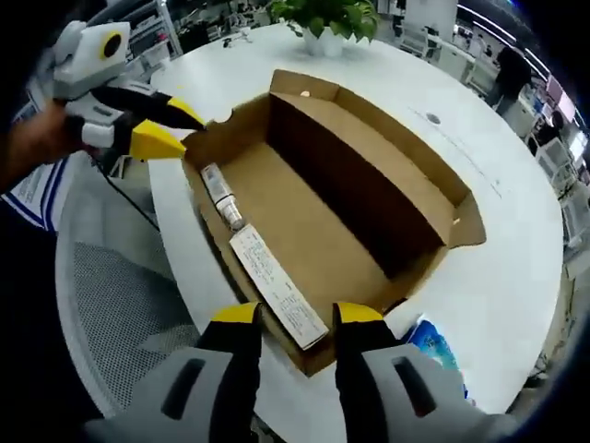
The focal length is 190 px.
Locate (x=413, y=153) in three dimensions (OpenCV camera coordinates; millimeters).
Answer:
(186, -103, 255)

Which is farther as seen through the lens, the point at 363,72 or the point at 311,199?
the point at 363,72

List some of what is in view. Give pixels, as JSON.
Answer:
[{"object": "white bench", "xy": [516, 249]}]

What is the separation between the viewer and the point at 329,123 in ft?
0.709

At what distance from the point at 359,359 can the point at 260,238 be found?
13.8 cm

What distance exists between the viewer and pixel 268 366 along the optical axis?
173mm

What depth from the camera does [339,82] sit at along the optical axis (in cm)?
40.1

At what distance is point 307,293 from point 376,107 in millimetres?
308

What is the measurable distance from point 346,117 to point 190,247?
0.309 metres

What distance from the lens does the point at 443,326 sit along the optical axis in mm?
168

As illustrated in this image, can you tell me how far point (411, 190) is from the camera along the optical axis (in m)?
0.174

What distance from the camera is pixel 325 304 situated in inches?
7.87

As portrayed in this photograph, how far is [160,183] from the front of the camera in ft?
0.992

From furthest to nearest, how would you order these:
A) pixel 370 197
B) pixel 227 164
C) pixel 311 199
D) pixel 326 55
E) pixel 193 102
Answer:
1. pixel 326 55
2. pixel 193 102
3. pixel 227 164
4. pixel 311 199
5. pixel 370 197

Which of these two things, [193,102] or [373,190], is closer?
[373,190]

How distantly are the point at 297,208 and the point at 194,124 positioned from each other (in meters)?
0.160

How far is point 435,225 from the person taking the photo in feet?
0.474

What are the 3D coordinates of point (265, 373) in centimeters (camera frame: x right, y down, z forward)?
(-3.4, 17.8, 17.0)
